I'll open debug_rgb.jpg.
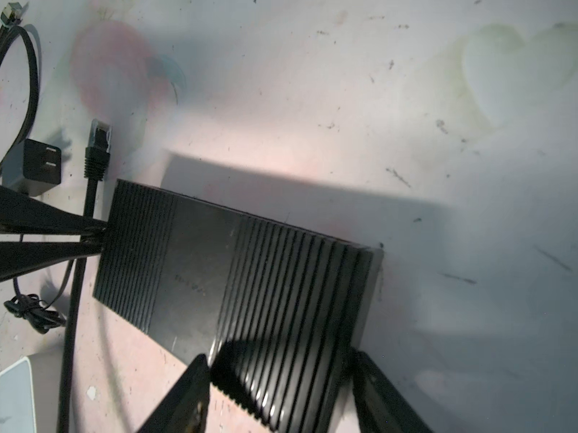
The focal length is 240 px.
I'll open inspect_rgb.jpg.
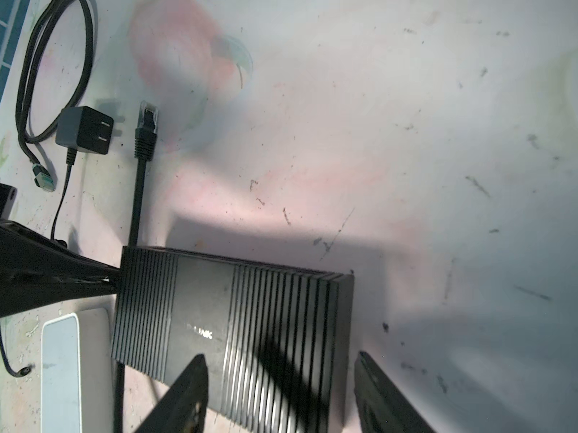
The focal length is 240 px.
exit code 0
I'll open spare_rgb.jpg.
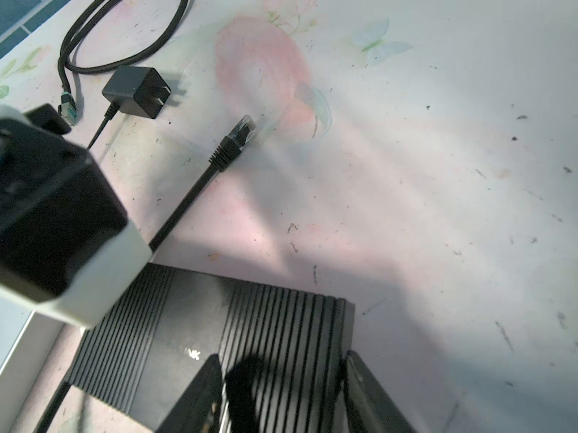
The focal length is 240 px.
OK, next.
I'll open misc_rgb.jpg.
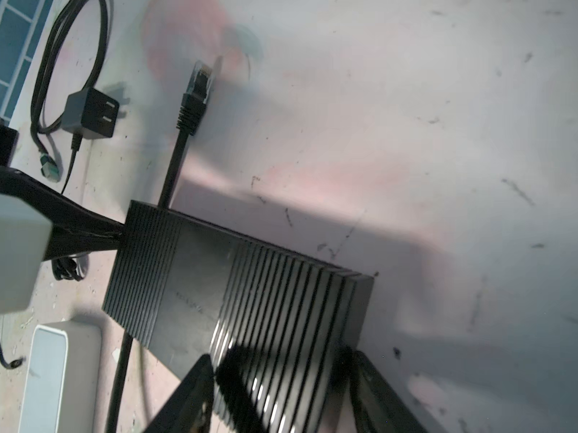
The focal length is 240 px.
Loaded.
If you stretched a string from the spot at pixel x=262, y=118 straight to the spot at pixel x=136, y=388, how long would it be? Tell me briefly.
Close to 18.4 cm.
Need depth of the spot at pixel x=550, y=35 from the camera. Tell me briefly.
That's 9.0 cm.
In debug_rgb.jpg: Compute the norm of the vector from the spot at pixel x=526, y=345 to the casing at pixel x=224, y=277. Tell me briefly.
I get 10.4 cm.
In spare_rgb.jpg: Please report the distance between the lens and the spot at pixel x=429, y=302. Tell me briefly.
Around 12.0 cm.
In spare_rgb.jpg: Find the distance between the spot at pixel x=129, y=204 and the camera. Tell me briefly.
The camera is 19.7 cm from the spot at pixel x=129, y=204.
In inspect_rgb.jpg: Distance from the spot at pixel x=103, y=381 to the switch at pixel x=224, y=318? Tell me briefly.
Somewhere around 15.9 cm.
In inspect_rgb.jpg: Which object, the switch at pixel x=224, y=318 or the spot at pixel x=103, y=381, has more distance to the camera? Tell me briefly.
Probably the spot at pixel x=103, y=381.
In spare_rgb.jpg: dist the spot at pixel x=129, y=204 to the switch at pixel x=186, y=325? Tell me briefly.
Estimated: 13.4 cm.
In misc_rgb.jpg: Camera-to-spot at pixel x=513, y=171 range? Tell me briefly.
Around 8.7 cm.
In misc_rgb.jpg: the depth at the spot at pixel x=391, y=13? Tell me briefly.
I'd estimate 11.8 cm.
